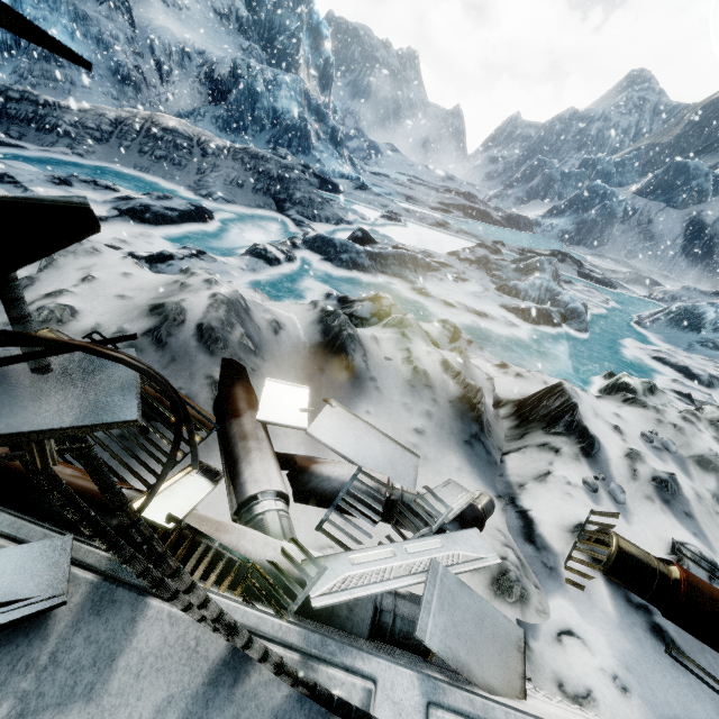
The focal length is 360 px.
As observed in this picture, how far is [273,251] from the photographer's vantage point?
795 centimetres

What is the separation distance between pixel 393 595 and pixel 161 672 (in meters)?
0.88

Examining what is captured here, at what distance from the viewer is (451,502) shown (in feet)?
6.88

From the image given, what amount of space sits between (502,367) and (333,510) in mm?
4706

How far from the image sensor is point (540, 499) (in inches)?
108

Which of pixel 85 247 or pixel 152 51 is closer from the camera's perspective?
pixel 85 247

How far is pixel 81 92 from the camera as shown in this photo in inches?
696

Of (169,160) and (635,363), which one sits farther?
(169,160)

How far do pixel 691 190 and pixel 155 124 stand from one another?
46.8m

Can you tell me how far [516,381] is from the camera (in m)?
5.32

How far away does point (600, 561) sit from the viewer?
225cm

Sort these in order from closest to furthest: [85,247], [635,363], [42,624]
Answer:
[42,624]
[85,247]
[635,363]

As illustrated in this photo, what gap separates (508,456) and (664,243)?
42907mm

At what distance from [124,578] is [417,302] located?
7982 millimetres

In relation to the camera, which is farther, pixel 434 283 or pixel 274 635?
pixel 434 283

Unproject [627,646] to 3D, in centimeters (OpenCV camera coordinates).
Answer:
(139, 149, 187)

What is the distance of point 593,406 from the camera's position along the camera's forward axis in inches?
142

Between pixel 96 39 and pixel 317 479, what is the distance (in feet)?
91.3

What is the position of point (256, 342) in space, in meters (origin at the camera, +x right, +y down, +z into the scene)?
(-0.91, -0.15, 3.18)

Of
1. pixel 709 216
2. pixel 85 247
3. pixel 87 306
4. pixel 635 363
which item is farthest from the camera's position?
pixel 709 216

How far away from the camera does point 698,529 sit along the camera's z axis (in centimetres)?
267

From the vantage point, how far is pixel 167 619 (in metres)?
1.26

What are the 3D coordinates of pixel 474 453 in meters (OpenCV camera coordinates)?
(1.02, 0.83, 3.19)
